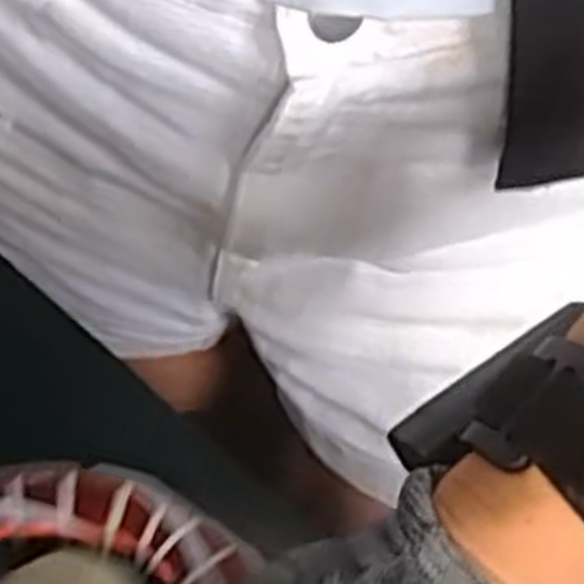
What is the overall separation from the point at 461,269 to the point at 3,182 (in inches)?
8.29

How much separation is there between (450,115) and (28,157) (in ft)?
0.64

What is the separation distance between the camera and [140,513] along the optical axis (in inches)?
11.66

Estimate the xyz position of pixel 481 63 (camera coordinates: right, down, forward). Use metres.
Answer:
(0.056, -0.067, 0.350)

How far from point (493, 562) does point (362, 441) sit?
10.46 inches

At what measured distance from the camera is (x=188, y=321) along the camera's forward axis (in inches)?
21.76

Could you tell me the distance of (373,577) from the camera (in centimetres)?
27.3

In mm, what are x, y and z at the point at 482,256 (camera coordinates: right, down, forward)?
(73, -12, 441)

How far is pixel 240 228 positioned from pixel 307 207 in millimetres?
26

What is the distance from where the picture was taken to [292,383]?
21.23 inches

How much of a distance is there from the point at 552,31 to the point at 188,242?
19.9 cm

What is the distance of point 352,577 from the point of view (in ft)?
0.90

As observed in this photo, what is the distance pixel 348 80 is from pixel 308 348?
0.586ft

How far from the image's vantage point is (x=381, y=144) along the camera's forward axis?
0.39m

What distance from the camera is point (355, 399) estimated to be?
525mm

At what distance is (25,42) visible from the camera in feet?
1.37

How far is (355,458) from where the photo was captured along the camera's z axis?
54.9cm

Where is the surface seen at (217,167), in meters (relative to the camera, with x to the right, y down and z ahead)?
(-0.028, -0.045, 0.411)
